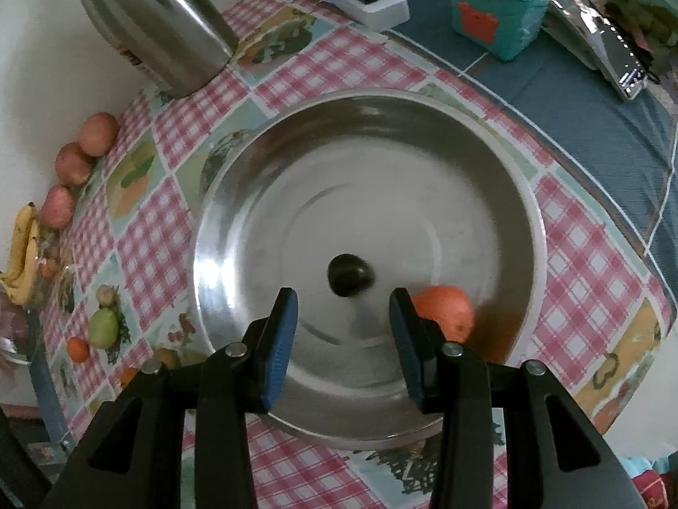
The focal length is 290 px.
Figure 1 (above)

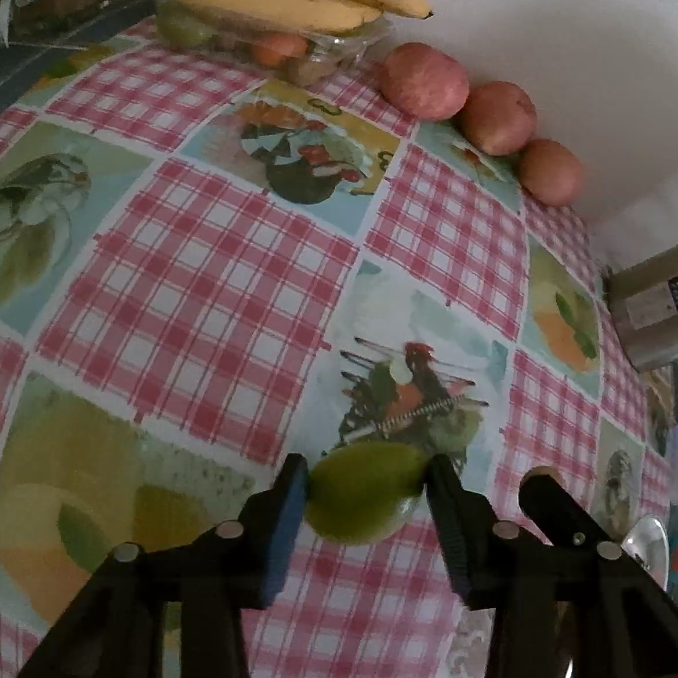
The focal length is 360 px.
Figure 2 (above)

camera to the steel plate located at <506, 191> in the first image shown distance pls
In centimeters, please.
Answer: 14.9
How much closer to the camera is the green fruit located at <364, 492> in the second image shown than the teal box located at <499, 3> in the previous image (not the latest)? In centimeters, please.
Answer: 4.2
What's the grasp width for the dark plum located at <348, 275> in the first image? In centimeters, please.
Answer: 2.9
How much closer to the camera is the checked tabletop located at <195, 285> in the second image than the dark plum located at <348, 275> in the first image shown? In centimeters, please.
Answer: 2.5
